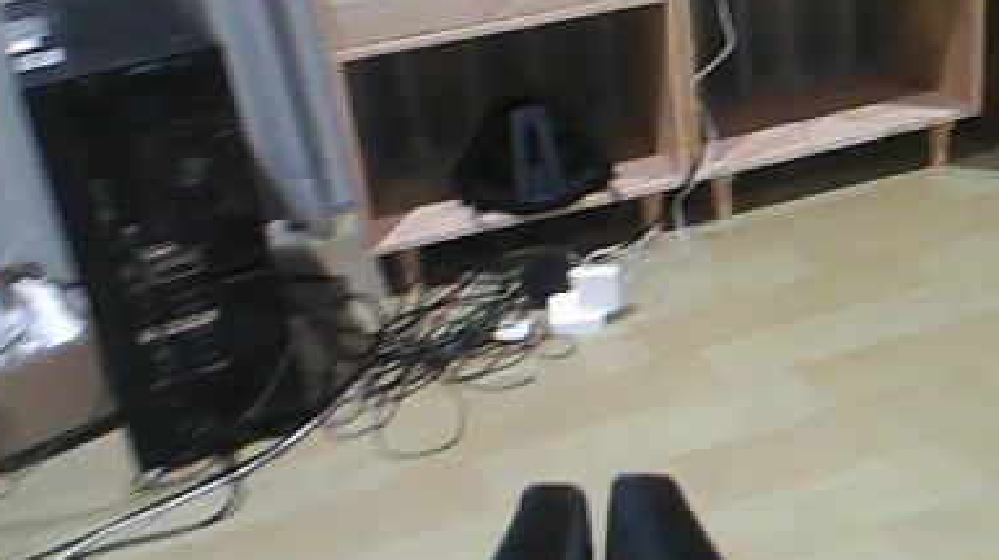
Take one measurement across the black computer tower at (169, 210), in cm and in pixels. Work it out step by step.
Actual size ≈ 24.6 cm
Edges: (72, 241), (258, 183)
Size in the image = √((258 − 72)² + (241 − 183)²) = 195 px
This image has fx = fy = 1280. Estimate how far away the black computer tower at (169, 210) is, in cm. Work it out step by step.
Depth = focal length × actual size / size in the image = 1280 × 24.6 / 195 = 161.5 cm
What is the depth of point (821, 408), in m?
1.807
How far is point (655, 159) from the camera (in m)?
2.382
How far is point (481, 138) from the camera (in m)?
2.262
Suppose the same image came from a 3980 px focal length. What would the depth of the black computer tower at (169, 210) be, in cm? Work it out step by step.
Depth = focal length × actual size / size in the image = 3980 × 24.6 / 195 = 502.1 cm
